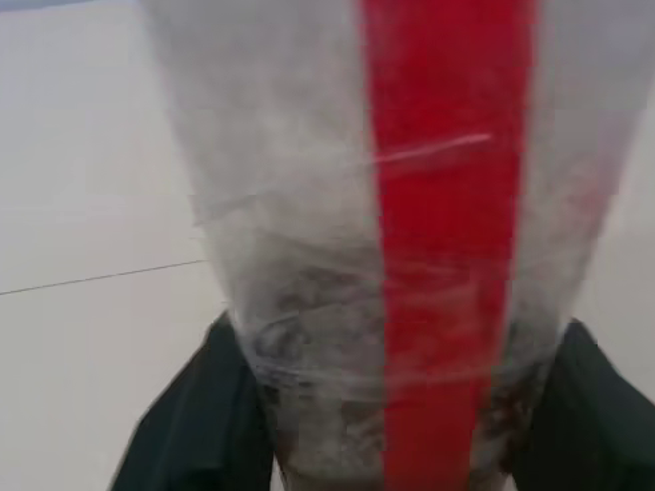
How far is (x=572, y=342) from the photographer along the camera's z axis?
0.067 metres

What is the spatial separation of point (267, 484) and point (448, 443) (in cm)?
2.5

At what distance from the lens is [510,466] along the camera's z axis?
72 mm

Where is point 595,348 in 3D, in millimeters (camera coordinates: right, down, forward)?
(35, 13, 67)

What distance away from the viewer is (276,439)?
0.071 metres

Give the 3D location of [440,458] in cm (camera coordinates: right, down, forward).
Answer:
(1.5, 2.8, 6.7)

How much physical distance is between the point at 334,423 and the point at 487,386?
0.76 inches

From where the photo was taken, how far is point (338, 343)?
0.060m

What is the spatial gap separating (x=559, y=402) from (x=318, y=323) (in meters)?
0.031

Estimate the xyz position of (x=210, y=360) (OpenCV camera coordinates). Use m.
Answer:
(-0.015, 0.015, 0.067)

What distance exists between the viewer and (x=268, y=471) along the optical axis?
72mm

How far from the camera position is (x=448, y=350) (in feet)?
0.193

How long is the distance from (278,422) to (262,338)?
12 millimetres

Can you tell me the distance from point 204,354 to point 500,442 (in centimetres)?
4.0

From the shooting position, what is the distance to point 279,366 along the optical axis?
2.52 inches

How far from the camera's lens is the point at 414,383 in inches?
2.38

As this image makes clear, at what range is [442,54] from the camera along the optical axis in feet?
0.182
